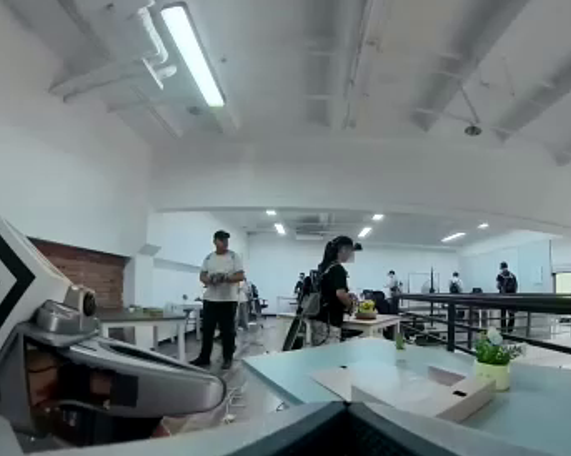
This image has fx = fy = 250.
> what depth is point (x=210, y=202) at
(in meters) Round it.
about 3.71 m
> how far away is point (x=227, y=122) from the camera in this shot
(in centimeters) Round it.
about 360 cm
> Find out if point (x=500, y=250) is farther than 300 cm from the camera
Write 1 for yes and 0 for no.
1
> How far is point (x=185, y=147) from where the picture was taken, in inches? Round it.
about 159 in
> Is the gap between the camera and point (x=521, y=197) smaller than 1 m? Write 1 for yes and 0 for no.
0
